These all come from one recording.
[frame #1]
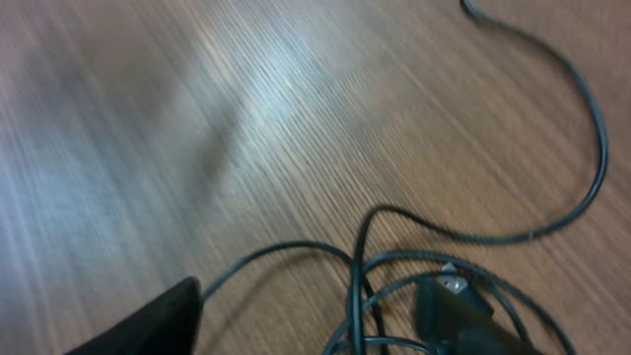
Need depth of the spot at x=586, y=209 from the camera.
16.8 centimeters

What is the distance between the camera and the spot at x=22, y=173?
18.9 centimeters

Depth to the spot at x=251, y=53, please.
20.4 centimeters

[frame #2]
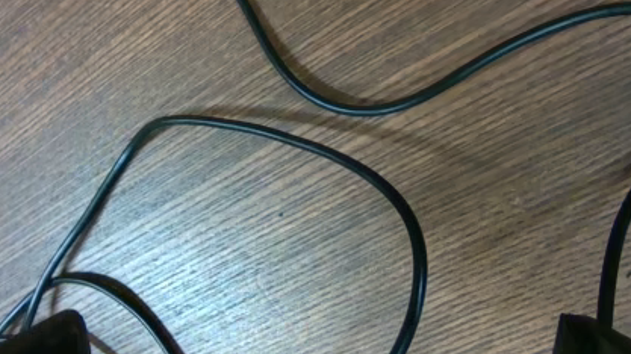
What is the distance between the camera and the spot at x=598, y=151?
13.8 centimeters

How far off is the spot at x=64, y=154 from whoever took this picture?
20.0 centimeters

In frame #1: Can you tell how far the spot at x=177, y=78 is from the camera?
20.1 centimeters

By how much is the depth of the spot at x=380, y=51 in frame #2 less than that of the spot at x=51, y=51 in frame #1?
5.5 centimeters

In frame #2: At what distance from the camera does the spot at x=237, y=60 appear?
17.3 centimeters

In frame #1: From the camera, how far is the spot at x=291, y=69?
19.9 centimeters

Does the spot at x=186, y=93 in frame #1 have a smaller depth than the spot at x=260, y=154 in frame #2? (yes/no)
no

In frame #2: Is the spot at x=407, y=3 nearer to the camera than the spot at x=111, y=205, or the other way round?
the spot at x=407, y=3

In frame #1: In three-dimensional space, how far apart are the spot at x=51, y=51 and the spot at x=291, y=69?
16.3 centimeters

